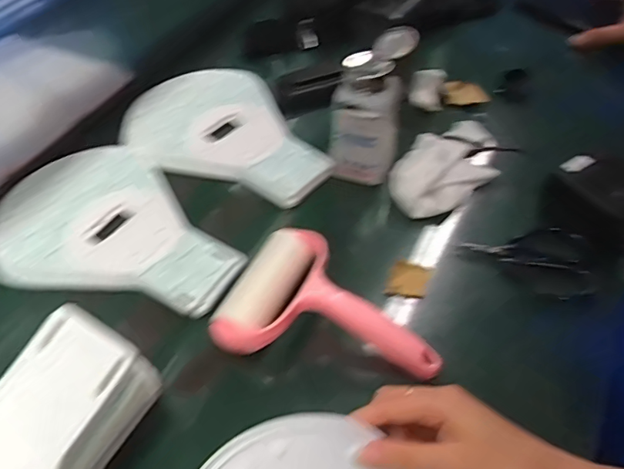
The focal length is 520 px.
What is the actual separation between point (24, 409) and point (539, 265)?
0.419m

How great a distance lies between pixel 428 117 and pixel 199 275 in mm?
321

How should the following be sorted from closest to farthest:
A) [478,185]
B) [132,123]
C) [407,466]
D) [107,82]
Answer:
[407,466]
[478,185]
[132,123]
[107,82]

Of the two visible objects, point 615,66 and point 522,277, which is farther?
point 615,66

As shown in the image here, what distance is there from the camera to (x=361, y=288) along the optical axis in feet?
2.291

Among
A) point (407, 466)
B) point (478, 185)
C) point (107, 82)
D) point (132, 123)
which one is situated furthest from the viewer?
point (107, 82)

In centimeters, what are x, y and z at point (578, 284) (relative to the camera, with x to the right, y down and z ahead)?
(23.5, 4.4, 45.8)

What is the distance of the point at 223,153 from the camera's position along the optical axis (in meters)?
0.574

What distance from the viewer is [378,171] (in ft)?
1.738

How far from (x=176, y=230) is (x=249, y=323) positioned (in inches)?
5.66

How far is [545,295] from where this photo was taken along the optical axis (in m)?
0.458

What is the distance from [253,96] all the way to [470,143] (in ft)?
0.869

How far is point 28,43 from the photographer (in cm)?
73.6

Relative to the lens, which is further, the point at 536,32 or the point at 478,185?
the point at 536,32

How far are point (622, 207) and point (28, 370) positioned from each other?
0.501 meters

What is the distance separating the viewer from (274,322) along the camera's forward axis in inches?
16.02

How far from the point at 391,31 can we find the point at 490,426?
1.104 ft

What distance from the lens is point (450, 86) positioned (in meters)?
0.630

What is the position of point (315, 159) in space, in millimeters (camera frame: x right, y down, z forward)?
(4, -82, 563)

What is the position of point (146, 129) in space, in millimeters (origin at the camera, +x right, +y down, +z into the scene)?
(-191, -121, 600)

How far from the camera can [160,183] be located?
0.551 metres

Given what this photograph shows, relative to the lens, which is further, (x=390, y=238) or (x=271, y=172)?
(x=390, y=238)

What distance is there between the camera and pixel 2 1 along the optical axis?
0.723 m
